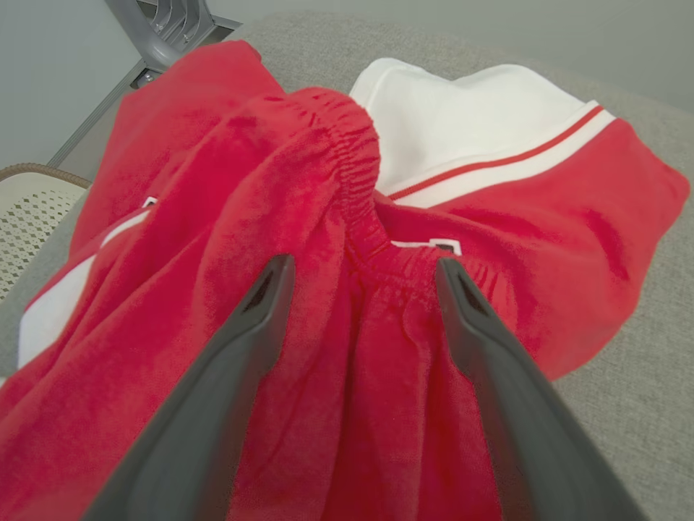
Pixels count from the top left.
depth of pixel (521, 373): 0.07 metres
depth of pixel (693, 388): 0.13 metres
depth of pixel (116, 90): 0.60 metres
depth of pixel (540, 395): 0.06 metres
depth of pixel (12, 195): 0.46 metres
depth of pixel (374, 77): 0.14 metres
